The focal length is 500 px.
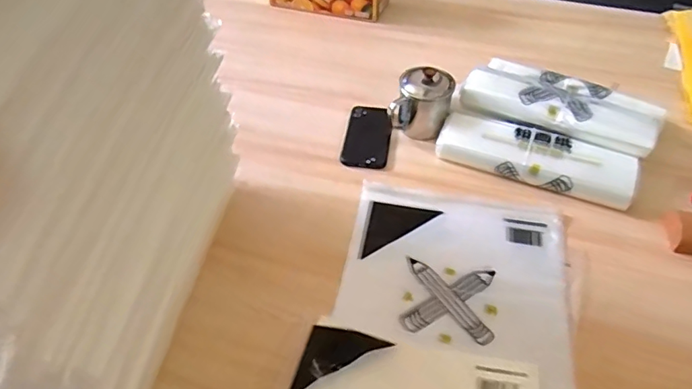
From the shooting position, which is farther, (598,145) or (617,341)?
(598,145)

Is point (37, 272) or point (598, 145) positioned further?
point (598, 145)

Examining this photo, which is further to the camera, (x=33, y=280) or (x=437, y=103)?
(x=437, y=103)

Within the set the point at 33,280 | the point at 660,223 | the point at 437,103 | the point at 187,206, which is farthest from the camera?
the point at 437,103

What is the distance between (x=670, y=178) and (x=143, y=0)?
0.745m

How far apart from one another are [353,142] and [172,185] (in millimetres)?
372

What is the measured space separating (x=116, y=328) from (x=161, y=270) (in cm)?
8.7

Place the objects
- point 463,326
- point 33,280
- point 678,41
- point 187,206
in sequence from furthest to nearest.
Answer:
point 678,41, point 463,326, point 187,206, point 33,280

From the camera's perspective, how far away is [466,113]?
0.817 meters

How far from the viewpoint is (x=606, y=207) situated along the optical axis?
27.71 inches

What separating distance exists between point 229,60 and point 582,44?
2.338 ft

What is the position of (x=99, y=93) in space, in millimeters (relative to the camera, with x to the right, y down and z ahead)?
(-169, -69, 339)

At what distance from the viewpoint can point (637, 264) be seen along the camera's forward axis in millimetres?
659

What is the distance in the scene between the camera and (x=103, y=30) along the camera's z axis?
1.100 ft

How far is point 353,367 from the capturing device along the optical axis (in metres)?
0.548

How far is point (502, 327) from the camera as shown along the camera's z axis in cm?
60.3

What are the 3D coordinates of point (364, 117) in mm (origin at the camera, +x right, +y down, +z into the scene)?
(32, -133, 855)

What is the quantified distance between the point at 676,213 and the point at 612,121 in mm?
155

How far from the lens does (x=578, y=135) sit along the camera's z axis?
2.452 feet

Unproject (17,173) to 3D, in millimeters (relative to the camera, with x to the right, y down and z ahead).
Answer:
(-174, -11, 262)

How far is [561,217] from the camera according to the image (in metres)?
0.706

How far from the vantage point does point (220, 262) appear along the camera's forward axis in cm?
66.9

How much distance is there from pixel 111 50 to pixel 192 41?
0.143m
